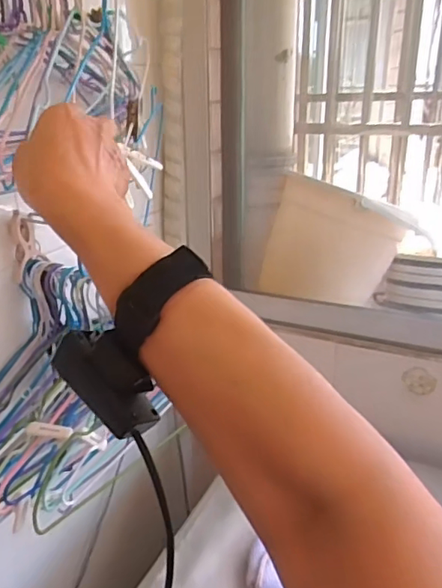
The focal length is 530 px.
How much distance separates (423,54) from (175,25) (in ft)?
2.869

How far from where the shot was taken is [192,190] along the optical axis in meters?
1.042

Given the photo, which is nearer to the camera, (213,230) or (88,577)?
(88,577)

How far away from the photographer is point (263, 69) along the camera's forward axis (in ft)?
3.765

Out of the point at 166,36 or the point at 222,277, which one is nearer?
the point at 166,36

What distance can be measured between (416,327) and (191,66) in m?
0.604

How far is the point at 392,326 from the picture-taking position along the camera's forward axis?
97.2cm

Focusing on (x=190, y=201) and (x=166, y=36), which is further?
(x=190, y=201)

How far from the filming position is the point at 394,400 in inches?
38.93

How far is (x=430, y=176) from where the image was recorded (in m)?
1.470

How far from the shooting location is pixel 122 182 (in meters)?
0.374

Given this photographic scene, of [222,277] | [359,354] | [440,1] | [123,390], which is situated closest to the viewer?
[123,390]

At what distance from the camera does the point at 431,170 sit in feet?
4.861

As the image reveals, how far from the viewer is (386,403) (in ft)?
3.266

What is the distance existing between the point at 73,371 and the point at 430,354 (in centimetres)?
77.4

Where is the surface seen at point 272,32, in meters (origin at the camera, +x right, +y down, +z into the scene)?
(0.103, -0.535, 1.109)

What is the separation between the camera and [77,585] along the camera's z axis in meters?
0.895

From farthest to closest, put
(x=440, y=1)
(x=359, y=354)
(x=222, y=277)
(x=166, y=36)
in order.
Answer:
1. (x=440, y=1)
2. (x=222, y=277)
3. (x=359, y=354)
4. (x=166, y=36)

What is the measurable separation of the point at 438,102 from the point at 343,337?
2.655 ft

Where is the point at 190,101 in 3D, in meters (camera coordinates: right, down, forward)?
(-0.056, -0.349, 0.968)

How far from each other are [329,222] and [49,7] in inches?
25.36

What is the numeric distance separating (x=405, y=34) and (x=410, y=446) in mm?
1027

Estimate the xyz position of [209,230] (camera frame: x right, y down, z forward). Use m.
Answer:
(-0.024, -0.127, 1.063)
